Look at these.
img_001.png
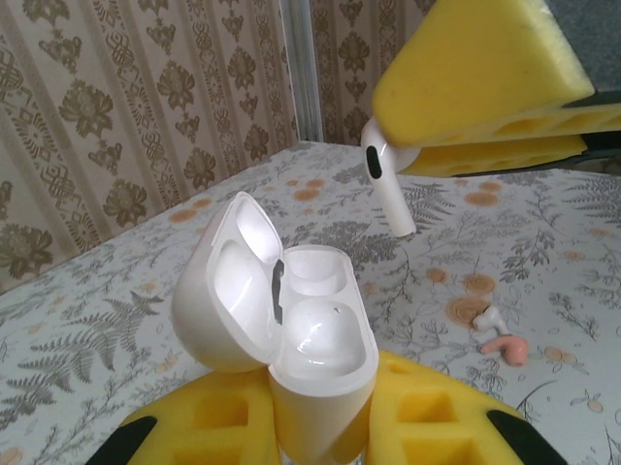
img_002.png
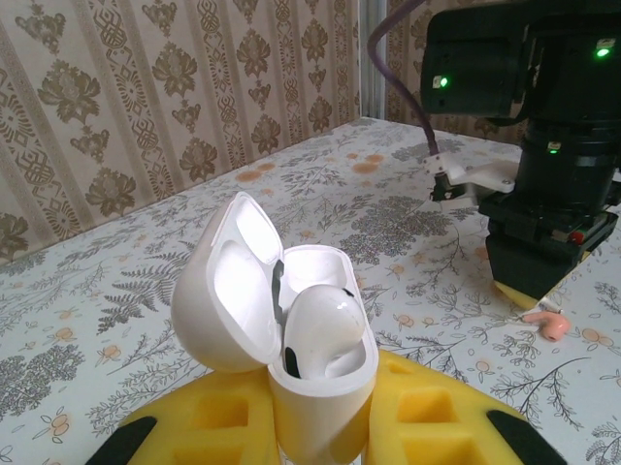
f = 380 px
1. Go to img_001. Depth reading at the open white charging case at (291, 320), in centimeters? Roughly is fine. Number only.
8
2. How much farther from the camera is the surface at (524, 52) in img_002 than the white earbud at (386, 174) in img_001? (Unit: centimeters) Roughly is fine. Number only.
13
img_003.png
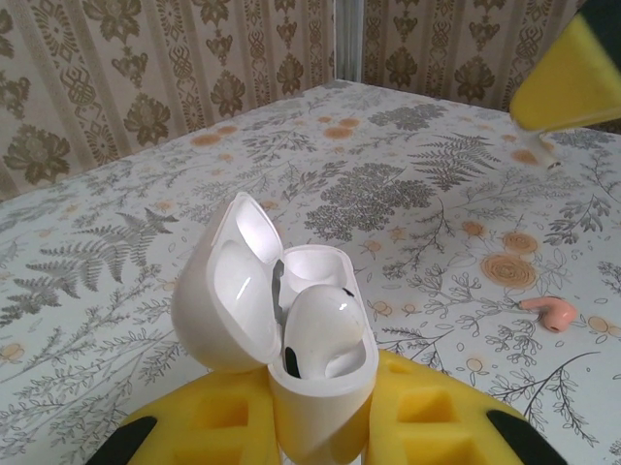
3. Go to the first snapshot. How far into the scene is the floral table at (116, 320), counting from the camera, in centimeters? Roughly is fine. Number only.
36
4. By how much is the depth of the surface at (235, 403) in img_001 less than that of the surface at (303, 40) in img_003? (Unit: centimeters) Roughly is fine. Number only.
62
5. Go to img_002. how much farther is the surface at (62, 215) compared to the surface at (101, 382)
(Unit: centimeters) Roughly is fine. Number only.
21
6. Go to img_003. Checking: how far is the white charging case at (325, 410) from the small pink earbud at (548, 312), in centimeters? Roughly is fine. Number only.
24
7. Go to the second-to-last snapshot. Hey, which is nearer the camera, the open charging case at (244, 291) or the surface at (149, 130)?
open charging case at (244, 291)
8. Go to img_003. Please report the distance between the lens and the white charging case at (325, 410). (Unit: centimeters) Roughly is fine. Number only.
6
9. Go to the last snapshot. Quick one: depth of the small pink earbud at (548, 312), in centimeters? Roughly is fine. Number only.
24
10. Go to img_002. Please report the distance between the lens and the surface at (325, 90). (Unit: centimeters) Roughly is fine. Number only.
76
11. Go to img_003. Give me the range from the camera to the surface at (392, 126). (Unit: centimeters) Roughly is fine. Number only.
53
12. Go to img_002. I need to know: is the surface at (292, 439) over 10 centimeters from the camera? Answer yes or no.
No.
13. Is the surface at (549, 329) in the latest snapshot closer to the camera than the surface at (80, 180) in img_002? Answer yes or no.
Yes.
